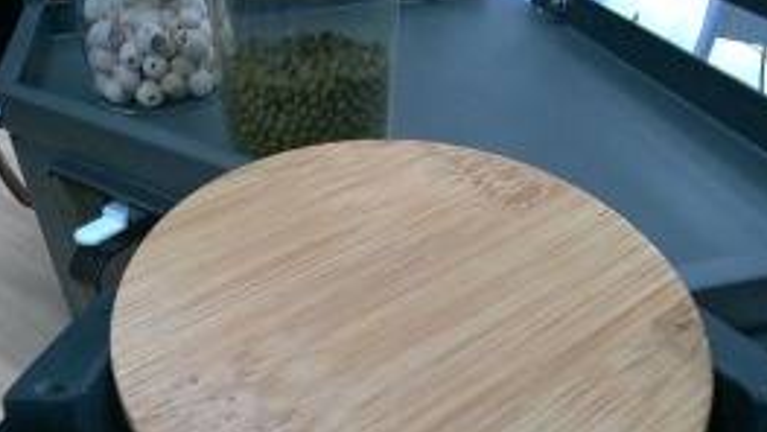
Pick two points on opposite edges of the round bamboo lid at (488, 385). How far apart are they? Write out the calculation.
Real size ≈ 6.4 cm
Endpoints: (118, 385), (713, 385)
Size in the image = 713 - 118 = 595 px
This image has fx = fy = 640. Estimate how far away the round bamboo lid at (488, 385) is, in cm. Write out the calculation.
Depth = focal length · real size / size in the image = 640 · 6.4 / 595 = 6.9 cm
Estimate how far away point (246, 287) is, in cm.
7.9
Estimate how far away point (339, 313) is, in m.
0.08
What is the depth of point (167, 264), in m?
0.08
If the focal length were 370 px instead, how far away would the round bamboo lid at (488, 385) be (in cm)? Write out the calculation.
Depth = focal length · real size / size in the image = 370 · 6.4 / 595 = 4.0 cm
